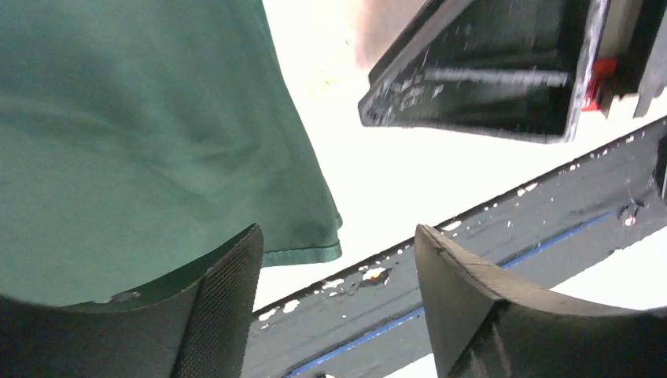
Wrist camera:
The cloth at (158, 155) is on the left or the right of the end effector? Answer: Left.
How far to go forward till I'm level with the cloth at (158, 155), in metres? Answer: 0.038m.
